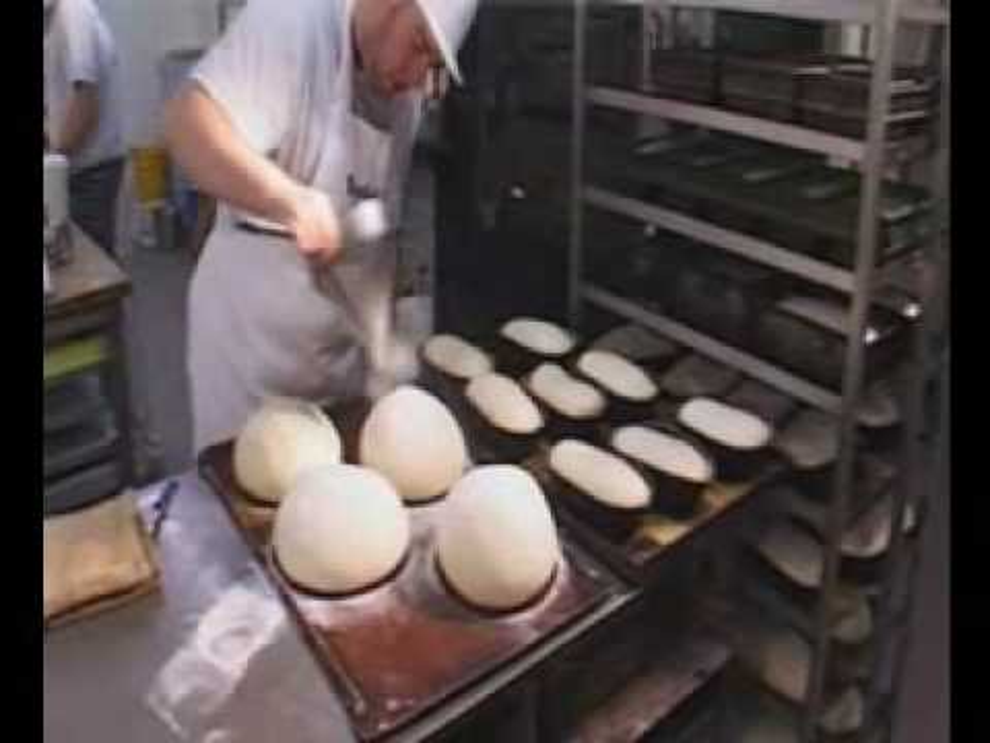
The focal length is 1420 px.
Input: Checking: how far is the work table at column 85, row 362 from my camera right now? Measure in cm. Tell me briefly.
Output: Depth: 374 cm.
